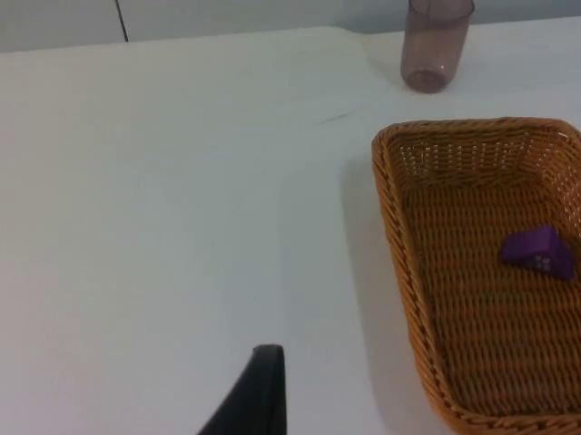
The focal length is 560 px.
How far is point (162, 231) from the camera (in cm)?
53.1
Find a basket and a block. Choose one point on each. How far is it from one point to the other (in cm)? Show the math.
Basket: at (398, 239), depth: about 44.2 cm
Block: at (540, 251), depth: about 47.1 cm
Gap in the image plane: about 12.4 cm
Depth gap = 47.1 - 44.2 = 2.9 cm
Straight-line distance = sqrt(gap in the image plane^2 + depth gap^2) = sqrt(12.4^2 + 2.9^2) = 12.7 cm
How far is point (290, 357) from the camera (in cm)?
44.2
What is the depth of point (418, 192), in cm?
55.1
